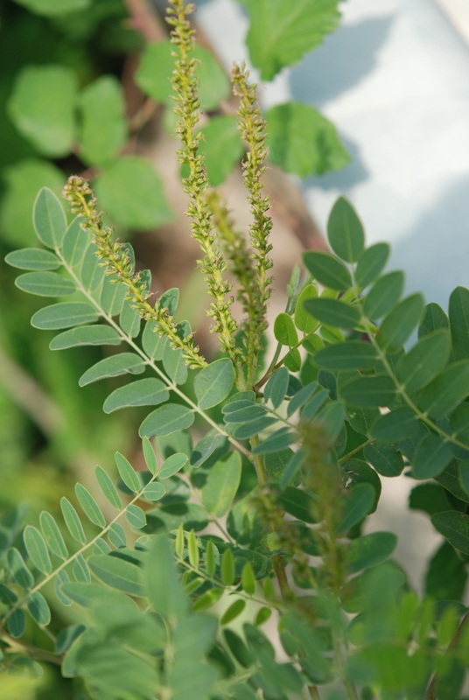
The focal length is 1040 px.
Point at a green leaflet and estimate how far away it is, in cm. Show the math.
Position in the image: (86, 338)
Edges: (50, 342), (118, 333)
Apparent size = sqrt((118 - 50)^2 + (342 - 333)^2) = 69 px
Real size: about 3.1 cm
Depth = focal length * real size / apparent size = 1040 * 3.1 / 69 = 46.7 cm
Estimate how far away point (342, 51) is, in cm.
63.2
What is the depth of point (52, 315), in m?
0.467
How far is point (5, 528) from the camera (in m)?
0.487
